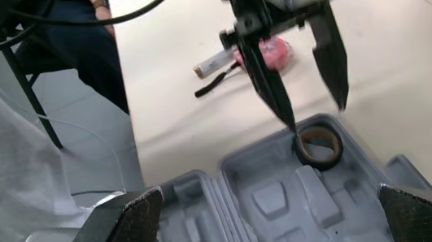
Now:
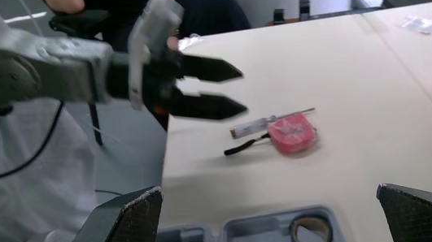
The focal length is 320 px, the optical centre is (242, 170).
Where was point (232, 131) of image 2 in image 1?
[197, 70]
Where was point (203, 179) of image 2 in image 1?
[181, 128]
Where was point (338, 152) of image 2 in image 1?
hidden
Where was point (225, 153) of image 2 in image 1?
[196, 94]
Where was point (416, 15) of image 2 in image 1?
out of view
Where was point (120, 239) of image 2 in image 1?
on the gripper
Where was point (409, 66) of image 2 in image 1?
out of view
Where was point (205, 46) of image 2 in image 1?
out of view
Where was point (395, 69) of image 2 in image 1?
out of view
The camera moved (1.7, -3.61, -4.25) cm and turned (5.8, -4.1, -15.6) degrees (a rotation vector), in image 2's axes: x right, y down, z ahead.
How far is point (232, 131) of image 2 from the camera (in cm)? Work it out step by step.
In image 1: (197, 70)
Lens distortion: small
With the camera's turn undone = (197, 70) rotated by (-5.8, 4.1, 15.6) degrees = (244, 100)
Disparity in y = 100 - 131 = -31 px
Pixels from centre = 100 - 170 = -70 px
Depth = (focal length * move down - pixels from centre * move ahead) / disparity = (320 * (-3.61) - (-70) * (-4.25)) / (-31) = (-1155.2 - 297.5) / (-31) = -1452.7 / (-31) = 46.9 cm
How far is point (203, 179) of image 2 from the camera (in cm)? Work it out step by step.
In image 1: (181, 128)
Lens distortion: small
With the camera's turn undone = (181, 128) rotated by (-5.8, 4.1, 15.6) degrees = (214, 149)
Disparity in y = 149 - 179 = -30 px
Pixels from centre = 149 - 170 = -21 px
Depth = (focal length * move down - pixels from centre * move ahead) / disparity = (320 * (-3.61) - (-21) * (-4.25)) / (-30) = (-1155.2 - 89.25) / (-30) = -1244.45 / (-30) = 41.5 cm
